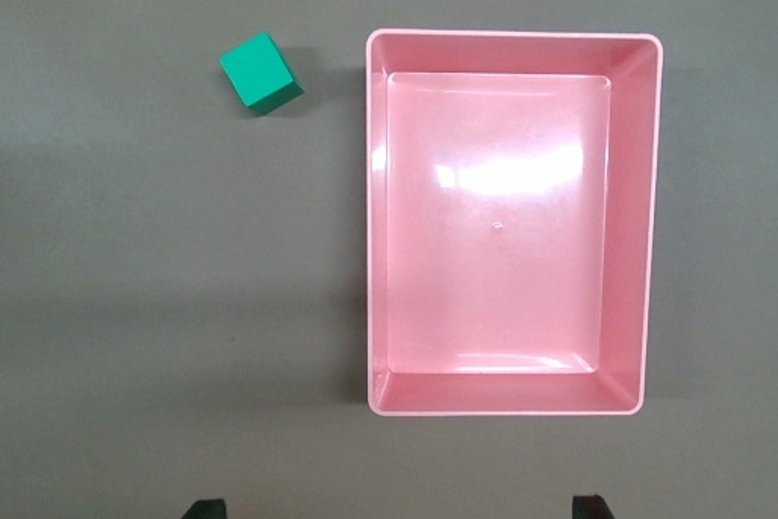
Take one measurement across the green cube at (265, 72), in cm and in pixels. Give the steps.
True size ≈ 4.9 cm
Edge pixels: (237, 89), (285, 61)
Size in the image = √((285 - 237)² + (89 - 61)²) = 56 px
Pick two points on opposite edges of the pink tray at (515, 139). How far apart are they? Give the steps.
True size ≈ 31.9 cm
Edge pixels: (513, 34), (513, 413)
Size in the image = 413 - 34 = 379 px
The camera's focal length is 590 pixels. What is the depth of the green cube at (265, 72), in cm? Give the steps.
Depth = focal length · true size / size in the image = 590 · 4.9 / 56 = 51.6 cm
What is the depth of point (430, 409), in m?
0.509
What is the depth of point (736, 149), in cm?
57.6
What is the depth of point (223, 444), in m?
0.607
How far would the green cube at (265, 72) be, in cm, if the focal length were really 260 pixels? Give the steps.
Depth = focal length · true size / size in the image = 260 · 4.9 / 56 = 22.8 cm
